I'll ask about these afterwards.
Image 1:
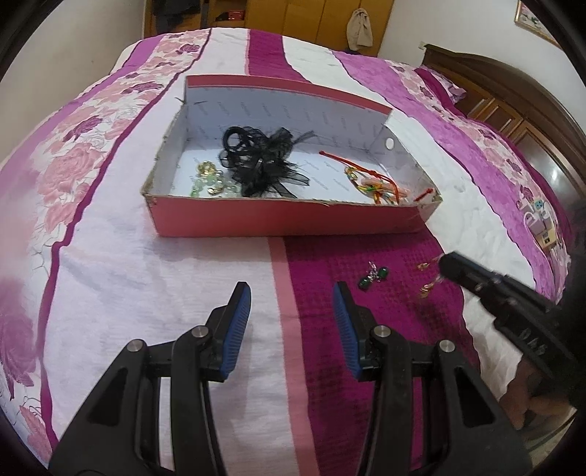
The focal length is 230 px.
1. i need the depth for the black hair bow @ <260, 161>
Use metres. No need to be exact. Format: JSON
{"answer_m": 0.19}
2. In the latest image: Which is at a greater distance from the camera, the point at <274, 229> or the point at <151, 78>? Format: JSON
{"answer": "point at <151, 78>"}
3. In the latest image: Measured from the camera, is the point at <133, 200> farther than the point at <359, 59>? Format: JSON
{"answer": false}
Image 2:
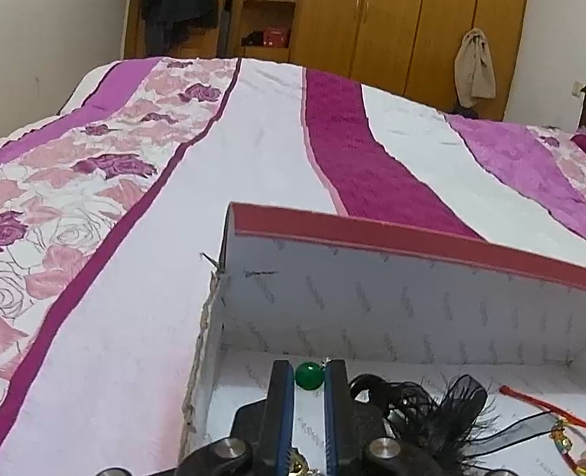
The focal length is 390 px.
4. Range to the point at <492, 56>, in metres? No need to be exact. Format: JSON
{"answer_m": 2.26}
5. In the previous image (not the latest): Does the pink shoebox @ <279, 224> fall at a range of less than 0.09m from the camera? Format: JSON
{"answer": false}
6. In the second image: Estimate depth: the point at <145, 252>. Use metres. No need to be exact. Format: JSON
{"answer_m": 0.28}
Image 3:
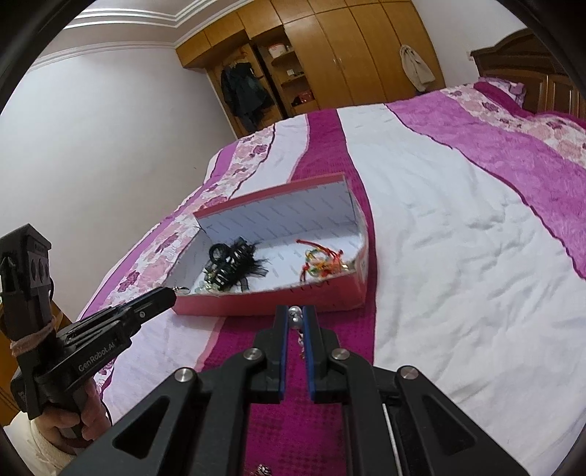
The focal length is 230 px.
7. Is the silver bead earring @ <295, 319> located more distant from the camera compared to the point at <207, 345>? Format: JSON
{"answer": false}
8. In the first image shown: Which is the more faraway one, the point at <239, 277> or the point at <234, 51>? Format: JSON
{"answer": "point at <234, 51>"}
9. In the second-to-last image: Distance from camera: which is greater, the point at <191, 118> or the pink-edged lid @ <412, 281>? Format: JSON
{"answer": "point at <191, 118>"}
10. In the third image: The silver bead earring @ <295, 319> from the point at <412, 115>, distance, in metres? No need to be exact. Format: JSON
{"answer_m": 1.10}
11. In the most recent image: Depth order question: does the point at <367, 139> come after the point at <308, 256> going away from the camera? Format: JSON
{"answer": true}
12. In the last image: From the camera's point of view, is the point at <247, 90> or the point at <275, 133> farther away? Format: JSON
{"answer": "point at <247, 90>"}
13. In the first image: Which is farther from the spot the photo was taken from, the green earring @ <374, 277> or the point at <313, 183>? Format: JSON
{"answer": "point at <313, 183>"}
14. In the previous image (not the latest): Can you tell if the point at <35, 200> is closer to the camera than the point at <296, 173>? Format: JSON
{"answer": true}
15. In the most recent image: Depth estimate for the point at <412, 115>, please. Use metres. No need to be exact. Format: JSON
{"answer_m": 0.79}
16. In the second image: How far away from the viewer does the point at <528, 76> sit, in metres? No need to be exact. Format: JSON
{"answer_m": 2.13}
